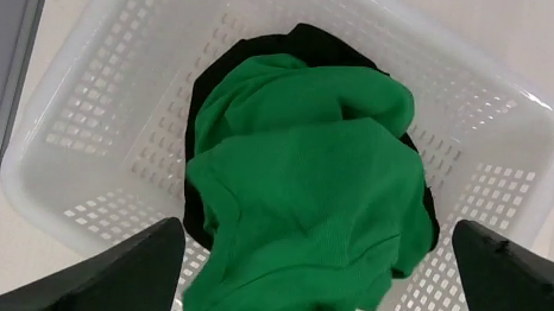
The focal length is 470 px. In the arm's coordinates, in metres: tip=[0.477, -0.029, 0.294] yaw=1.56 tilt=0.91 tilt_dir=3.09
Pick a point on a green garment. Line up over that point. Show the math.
Green garment: at (303, 175)
Going straight down, the gripper lands at: (312, 205)
Offset right in the image ≈ -0.006 m
Offset up in the image ≈ 0.021 m
Image right, in the arm's axes = (cos(yaw), sin(yaw)) = (cos(1.56), sin(1.56)) = (0.011, 1.000)
Image up, in the arm's axes = (-sin(yaw), cos(yaw)) = (-1.000, 0.011)
Move = offset right × image right + offset up × image up = -0.006 × (0.011, 1.000) + 0.021 × (-1.000, 0.011) = (-0.021, -0.006) m
Goal = tip + move = (0.477, -0.029) + (-0.021, -0.006) = (0.456, -0.035) m
Length of the move = √((-0.021)² + (-0.006)²) = 0.022 m
Lined up before moving (within 0.02 m)? 0.022 ≥ 0.02, so no
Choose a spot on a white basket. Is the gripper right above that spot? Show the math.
White basket: at (89, 103)
Going straight down, the gripper lands at: (312, 205)
Offset right in the image ≈ -0.169 m
Offset up in the image ≈ 0.074 m
Image right, in the arm's axes = (cos(yaw), sin(yaw)) = (cos(1.56), sin(1.56)) = (0.011, 1.000)
Image up, in the arm's axes = (-sin(yaw), cos(yaw)) = (-1.000, 0.011)
Move = offset right × image right + offset up × image up = -0.169 × (0.011, 1.000) + 0.074 × (-1.000, 0.011) = (-0.076, -0.168) m
Goal = tip + move = (0.477, -0.029) + (-0.076, -0.168) = (0.401, -0.197) m
Length of the move = √((-0.076)² + (-0.168)²) = 0.184 m
Lined up (within 0.02 m)? 0.184 ≥ 0.02, so no
